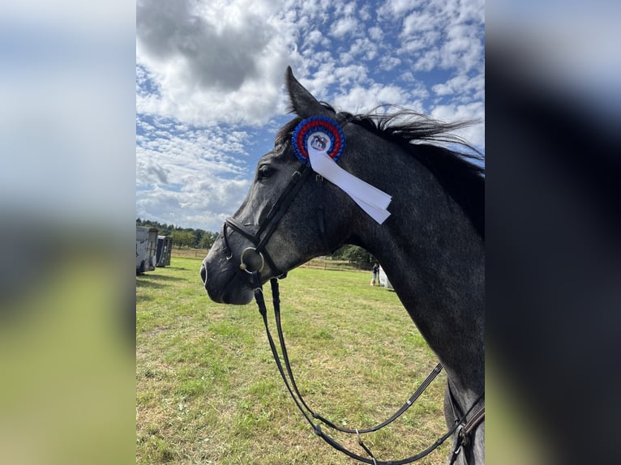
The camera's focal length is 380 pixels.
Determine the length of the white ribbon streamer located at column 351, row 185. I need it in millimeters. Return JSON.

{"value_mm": 264}

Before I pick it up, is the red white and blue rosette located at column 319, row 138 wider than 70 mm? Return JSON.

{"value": true}

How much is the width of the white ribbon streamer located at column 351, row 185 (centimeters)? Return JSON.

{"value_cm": 4.7}

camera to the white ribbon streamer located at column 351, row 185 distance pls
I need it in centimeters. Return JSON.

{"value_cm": 93.5}

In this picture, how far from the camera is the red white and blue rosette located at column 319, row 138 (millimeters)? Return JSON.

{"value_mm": 978}

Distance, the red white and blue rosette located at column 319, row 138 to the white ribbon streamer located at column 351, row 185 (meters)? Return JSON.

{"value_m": 0.158}

